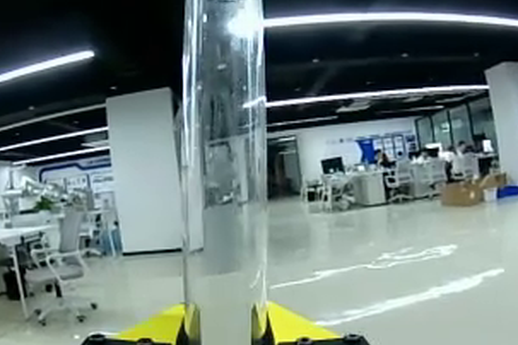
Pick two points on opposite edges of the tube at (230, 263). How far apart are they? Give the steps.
True size: about 2.1 cm
Edge pixels: (185, 263), (265, 263)
Size in pixels = 265 - 185 = 80 px
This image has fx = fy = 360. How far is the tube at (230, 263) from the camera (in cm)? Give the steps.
Depth = focal length * true size / size in pixels = 360 * 2.1 / 80 = 9.4 cm
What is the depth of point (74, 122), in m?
5.380
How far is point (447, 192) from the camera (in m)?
5.265
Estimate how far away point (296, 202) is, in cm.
586.0
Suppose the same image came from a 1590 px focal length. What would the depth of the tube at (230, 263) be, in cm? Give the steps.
Depth = focal length * true size / size in pixels = 1590 * 2.1 / 80 = 41.7 cm
